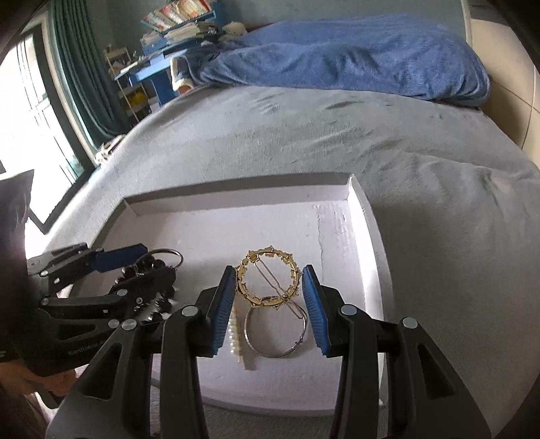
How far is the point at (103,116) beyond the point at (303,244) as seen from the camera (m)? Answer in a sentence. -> The depth gap between the point at (303,244) and the farther point at (103,116) is 1.080 metres.
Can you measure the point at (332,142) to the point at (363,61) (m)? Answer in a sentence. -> The Euclidean distance from the point at (332,142) to the point at (363,61) measures 0.571 metres.
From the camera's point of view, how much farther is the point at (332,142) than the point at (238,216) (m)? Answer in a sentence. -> From the viewpoint, the point at (332,142) is farther than the point at (238,216) by approximately 0.083 metres.
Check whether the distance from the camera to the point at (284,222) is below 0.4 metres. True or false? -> true
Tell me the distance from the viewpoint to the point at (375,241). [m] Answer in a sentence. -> The camera is separated from the point at (375,241) by 0.134 metres.
